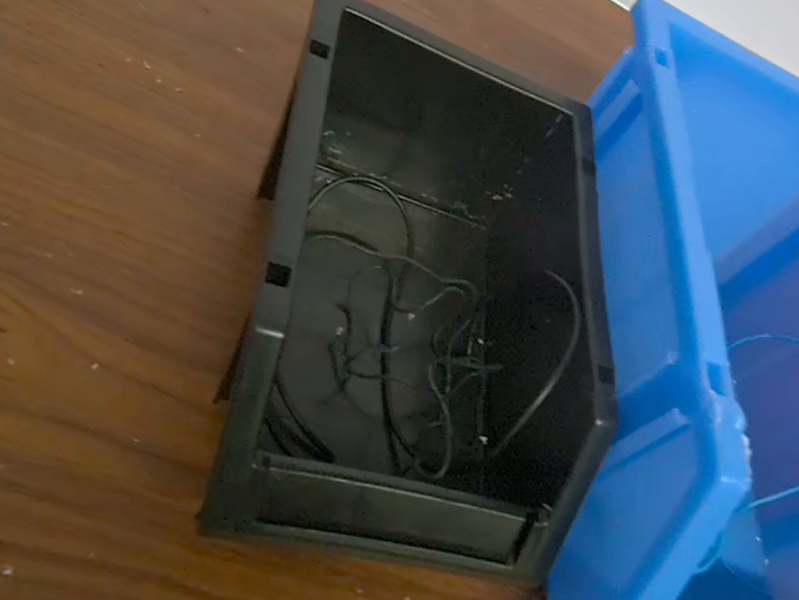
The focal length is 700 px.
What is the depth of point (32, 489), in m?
0.22
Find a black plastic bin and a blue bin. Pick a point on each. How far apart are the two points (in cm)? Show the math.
Black plastic bin: at (419, 396), depth ≈ 29.6 cm
Blue bin: at (781, 313), depth ≈ 37.1 cm
Difference across the image ≈ 19.1 cm
Depth difference = 37.1 - 29.6 = 7.5 cm
Total distance = sqrt(difference across the image^2 + depth difference^2) = sqrt(19.1^2 + 7.5^2) = 20.5 cm
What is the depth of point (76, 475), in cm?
22.8
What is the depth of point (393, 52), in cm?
27.6
